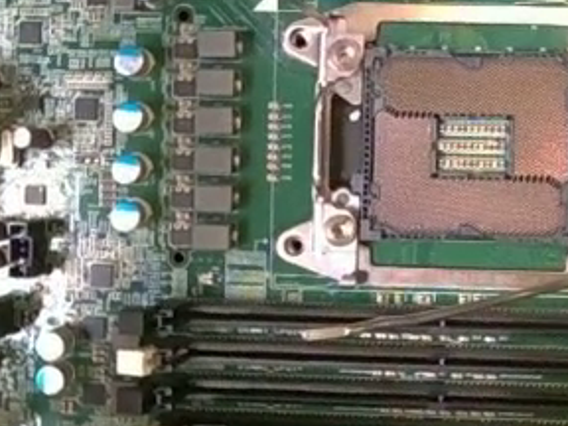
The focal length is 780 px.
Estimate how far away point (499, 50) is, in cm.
20.8
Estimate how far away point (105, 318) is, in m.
0.216
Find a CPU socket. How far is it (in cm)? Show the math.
Pixel: (472, 144)
Opposite edges: (470, 286), (476, 6)
Size in the image = √((476 − 470)² + (286 − 6)²) = 280 px
Physical size ≈ 7.6 cm
Depth = focal length × physical size ÷ size in the image = 780 × 7.6 ÷ 280 = 21.2 cm
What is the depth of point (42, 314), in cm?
21.7
